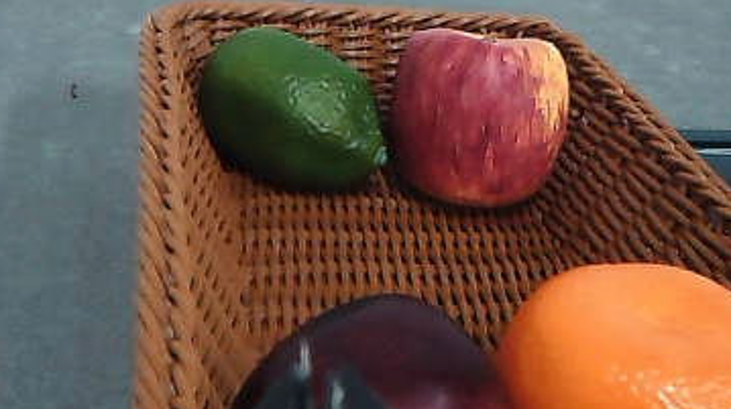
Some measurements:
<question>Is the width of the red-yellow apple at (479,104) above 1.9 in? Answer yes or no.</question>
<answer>Yes.</answer>
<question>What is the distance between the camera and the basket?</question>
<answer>13.2 in.</answer>
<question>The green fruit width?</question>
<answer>2.2 in.</answer>
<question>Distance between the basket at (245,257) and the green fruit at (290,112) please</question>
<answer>2.3 in.</answer>
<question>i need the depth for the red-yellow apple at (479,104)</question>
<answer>13.4 in.</answer>
